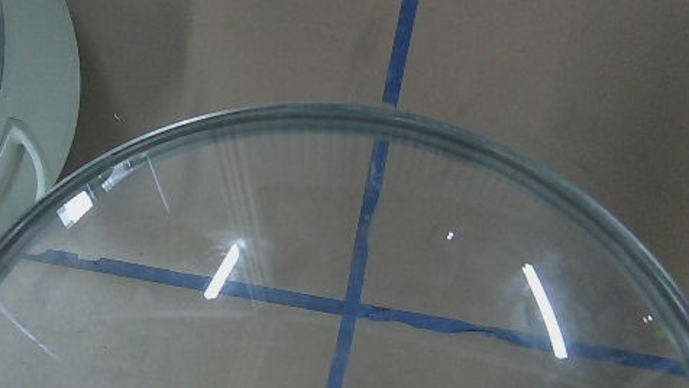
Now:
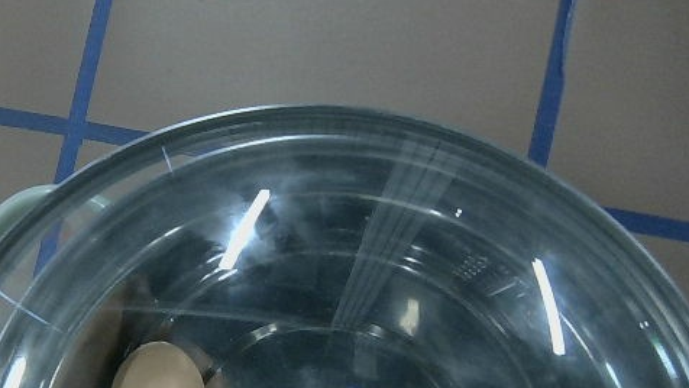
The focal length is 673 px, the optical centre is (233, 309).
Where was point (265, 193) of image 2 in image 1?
out of view
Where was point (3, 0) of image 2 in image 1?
out of view
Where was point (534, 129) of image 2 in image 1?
out of view
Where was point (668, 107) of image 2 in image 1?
out of view
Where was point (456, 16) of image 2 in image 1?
out of view
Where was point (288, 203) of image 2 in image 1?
out of view
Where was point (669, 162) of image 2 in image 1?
out of view
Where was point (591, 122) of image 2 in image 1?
out of view
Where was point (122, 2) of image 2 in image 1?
out of view
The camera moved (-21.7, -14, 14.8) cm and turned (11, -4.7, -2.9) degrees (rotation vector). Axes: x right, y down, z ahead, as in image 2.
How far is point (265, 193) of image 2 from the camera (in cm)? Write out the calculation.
In image 1: out of view, so can't triangulate
Depth ≈ 22.9 cm
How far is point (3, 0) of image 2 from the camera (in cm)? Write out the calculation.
In image 1: out of view, so can't triangulate
Depth ≈ 39.1 cm
